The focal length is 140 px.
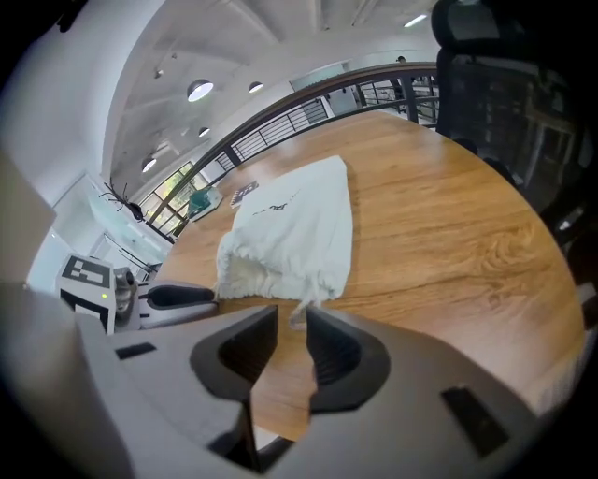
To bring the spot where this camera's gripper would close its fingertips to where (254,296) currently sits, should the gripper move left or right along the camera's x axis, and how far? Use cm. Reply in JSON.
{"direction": "left", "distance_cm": 4.2}

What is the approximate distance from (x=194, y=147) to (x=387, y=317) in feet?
25.467

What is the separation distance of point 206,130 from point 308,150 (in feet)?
22.558

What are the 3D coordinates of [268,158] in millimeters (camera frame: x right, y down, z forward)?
(-107, -381, 609)

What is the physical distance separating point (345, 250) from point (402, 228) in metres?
0.075

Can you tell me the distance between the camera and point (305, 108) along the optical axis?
14.859 feet

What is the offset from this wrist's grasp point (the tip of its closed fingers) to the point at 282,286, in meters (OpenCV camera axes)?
(-0.003, 0.002, 0.053)

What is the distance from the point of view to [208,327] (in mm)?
59

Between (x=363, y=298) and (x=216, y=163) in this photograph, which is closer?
(x=363, y=298)

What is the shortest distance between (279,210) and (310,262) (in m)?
0.100

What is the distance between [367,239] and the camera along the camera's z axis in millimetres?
153

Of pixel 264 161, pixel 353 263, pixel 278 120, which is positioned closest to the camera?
pixel 353 263

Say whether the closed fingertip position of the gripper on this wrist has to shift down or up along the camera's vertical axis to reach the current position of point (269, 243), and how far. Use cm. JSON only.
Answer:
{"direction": "up", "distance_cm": 4.8}

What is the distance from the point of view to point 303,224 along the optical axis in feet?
0.588

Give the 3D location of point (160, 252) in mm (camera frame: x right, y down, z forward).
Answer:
(-2480, 245, 2095)

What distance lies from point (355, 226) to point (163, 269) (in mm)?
643

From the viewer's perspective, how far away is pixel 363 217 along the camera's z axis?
6.83 inches

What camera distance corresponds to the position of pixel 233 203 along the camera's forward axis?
39.9 cm

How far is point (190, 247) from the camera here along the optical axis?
39.5cm

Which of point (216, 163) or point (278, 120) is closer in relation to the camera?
point (278, 120)

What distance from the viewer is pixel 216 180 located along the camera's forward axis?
117.2 cm

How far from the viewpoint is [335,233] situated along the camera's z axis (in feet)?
0.522

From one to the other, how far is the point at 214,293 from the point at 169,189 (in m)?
7.224

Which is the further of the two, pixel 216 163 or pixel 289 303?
pixel 216 163

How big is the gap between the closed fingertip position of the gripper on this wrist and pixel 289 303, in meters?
0.048

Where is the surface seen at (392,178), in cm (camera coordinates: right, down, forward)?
(16.6, -10.0, 19.1)

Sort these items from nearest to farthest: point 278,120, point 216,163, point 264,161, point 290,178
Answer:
1. point 290,178
2. point 264,161
3. point 278,120
4. point 216,163
